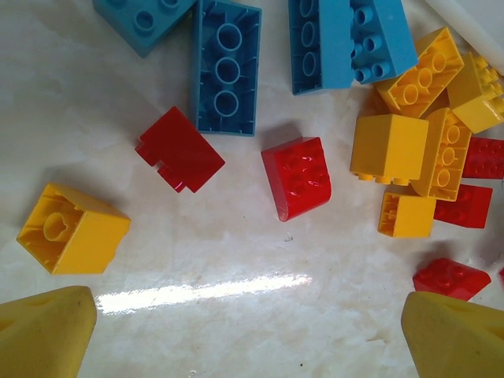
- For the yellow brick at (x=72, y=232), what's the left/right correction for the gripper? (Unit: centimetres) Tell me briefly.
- Estimate: 7.6cm to the left.
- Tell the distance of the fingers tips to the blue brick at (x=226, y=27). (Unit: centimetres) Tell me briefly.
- 12.9cm from the fingertips.
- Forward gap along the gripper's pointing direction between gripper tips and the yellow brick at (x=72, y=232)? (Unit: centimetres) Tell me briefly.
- Around 4.1cm to go.
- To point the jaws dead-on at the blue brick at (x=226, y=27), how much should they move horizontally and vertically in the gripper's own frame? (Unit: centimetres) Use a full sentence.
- It's 1.2cm to the left and 7.8cm up in the gripper's frame.
